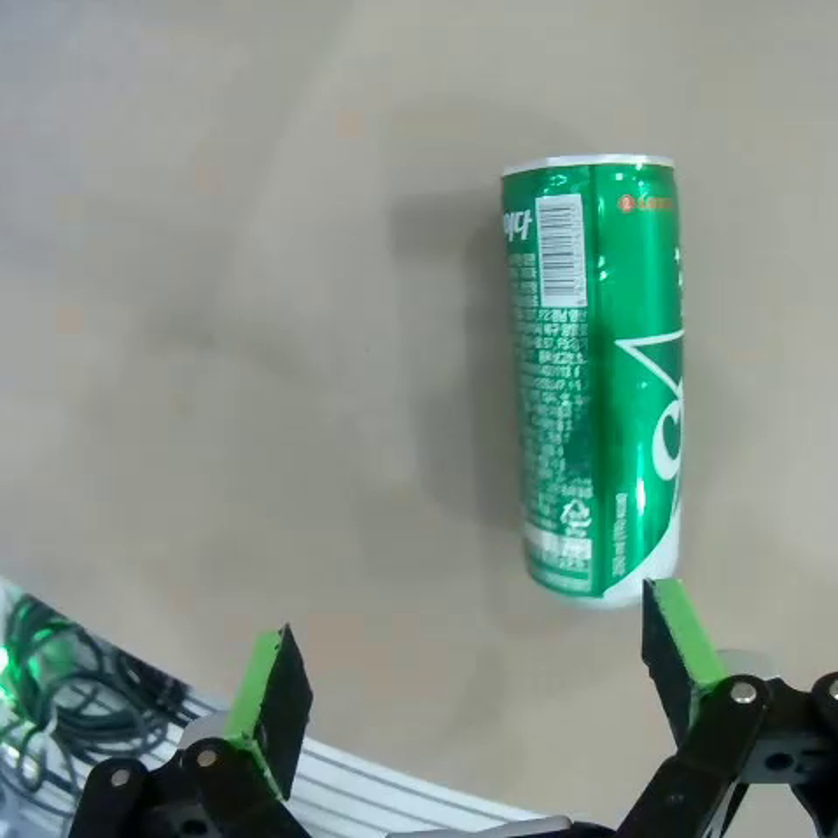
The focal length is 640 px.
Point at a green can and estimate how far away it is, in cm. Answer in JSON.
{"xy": [590, 221], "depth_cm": 16.3}
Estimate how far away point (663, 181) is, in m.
0.164
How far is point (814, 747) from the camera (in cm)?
8.5
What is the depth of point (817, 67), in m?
0.190
